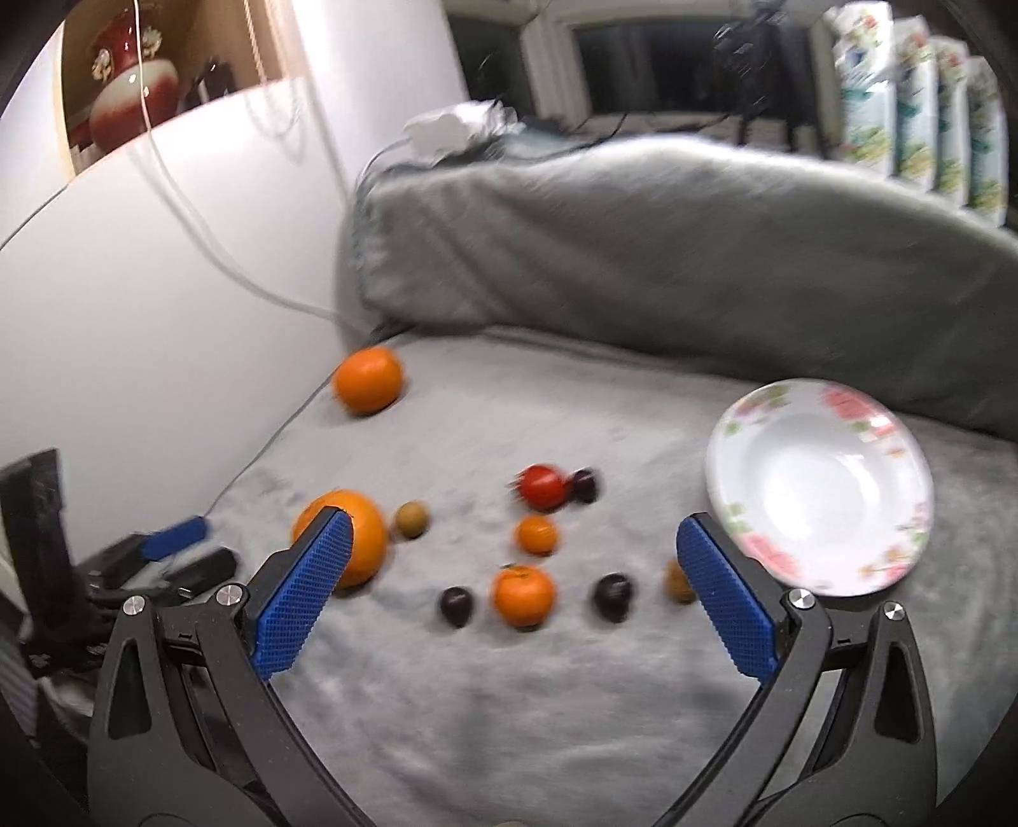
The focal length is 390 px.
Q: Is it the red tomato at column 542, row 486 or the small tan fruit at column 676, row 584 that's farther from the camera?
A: The red tomato lies farther out.
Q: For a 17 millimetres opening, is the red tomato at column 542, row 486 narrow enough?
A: No.
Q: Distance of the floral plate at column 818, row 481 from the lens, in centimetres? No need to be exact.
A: The camera is 22 centimetres from the floral plate at column 818, row 481.
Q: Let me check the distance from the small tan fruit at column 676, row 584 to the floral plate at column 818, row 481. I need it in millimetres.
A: roughly 139 millimetres
